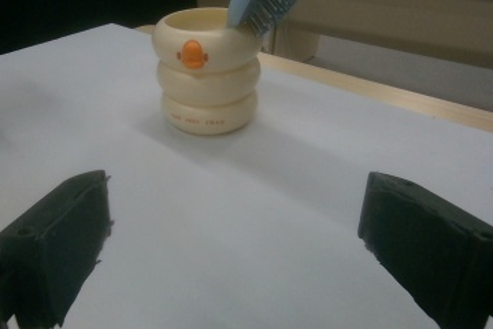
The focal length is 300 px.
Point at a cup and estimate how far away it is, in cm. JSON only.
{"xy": [210, 69], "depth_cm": 25.2}
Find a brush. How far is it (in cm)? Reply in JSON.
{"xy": [260, 14], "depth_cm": 22.9}
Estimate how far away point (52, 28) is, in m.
1.15
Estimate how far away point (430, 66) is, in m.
1.85
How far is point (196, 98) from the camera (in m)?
0.27
